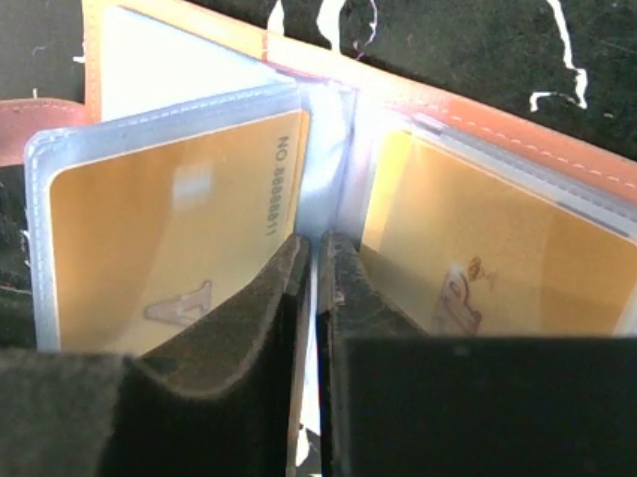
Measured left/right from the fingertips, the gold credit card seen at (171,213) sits 2.5 centimeters to the left.
